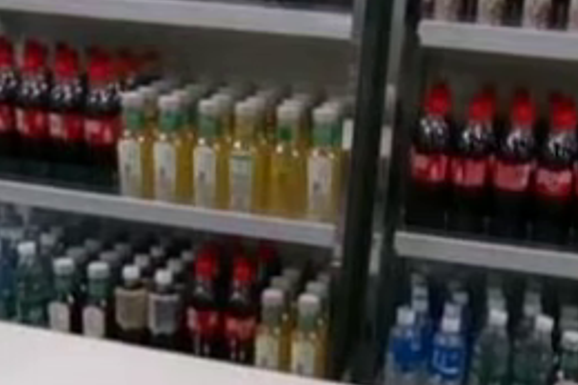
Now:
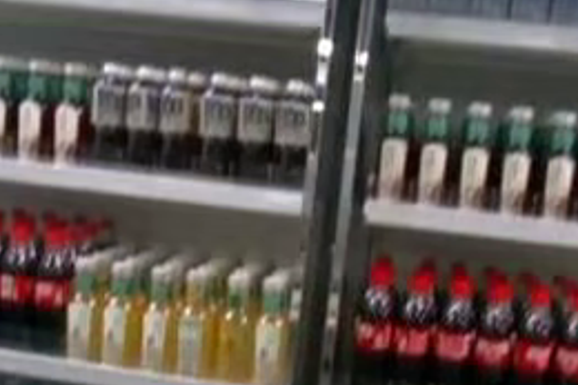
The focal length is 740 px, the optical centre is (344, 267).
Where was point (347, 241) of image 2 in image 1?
[400, 69]
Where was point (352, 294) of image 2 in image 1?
[406, 125]
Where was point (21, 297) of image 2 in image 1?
[70, 135]
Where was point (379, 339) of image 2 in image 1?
[434, 170]
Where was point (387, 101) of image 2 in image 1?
out of view
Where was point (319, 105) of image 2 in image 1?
out of view
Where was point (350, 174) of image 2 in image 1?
out of view
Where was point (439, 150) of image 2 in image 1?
out of view
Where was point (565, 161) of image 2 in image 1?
out of view
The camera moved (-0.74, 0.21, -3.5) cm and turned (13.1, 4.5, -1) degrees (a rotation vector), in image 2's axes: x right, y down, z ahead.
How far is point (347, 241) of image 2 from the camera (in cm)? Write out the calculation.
Match in image 1: (400, 69)
Lens distortion: small
Without the rotation = (400, 69) rotated by (-13.1, -4.5, 1) degrees = (343, 244)
Disparity in x = 343 - 347 = -4 px, too small to triangulate
Estimated depth ≈ 123.1 cm
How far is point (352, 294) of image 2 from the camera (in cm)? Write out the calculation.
Match in image 1: (406, 125)
Lens distortion: small
Without the rotation = (406, 125) rotated by (-13.1, -4.5, 1) degrees = (348, 297)
Disparity in x = 348 - 352 = -4 px, too small to triangulate
Estimated depth ≈ 130.5 cm
